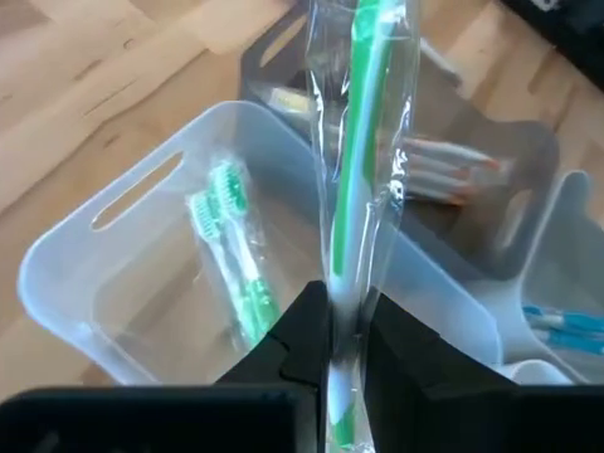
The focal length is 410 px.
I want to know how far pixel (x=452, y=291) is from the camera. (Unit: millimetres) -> Roughly 218 mm.
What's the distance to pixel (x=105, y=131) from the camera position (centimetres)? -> Around 26.1 cm.
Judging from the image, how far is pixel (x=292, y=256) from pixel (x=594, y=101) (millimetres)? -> I get 418 mm.
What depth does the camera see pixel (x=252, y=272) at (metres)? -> I'd estimate 0.220 m.
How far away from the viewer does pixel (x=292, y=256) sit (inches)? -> Close to 10.8 in.
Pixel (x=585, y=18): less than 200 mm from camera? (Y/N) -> N
